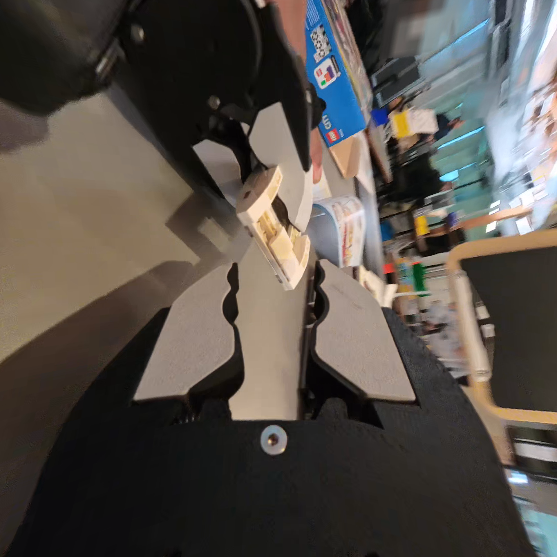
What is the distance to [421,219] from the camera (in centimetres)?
391.0

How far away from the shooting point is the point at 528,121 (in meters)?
4.578

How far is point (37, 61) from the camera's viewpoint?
0.056m

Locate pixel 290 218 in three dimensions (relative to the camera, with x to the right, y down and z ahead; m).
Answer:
(0.009, -0.045, 0.175)

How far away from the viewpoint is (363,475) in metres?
0.045

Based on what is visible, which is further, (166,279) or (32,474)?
(166,279)

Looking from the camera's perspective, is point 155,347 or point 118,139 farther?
point 118,139

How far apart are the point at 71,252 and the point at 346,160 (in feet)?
1.816

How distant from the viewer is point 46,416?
100 millimetres

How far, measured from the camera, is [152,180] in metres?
0.159

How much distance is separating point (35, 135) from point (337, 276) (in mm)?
163

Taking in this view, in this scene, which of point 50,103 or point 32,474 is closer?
point 50,103

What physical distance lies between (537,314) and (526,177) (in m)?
6.650

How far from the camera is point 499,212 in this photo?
15.966ft

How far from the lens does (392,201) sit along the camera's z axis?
150.51 inches

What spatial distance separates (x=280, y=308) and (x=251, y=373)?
0.074 meters

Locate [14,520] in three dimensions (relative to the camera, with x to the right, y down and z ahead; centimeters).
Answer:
(-10.0, 9.2, 8.9)

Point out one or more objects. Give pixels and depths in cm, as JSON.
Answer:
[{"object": "table", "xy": [75, 211], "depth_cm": 12.2}, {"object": "blue box", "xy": [334, 90], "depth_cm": 38.6}]
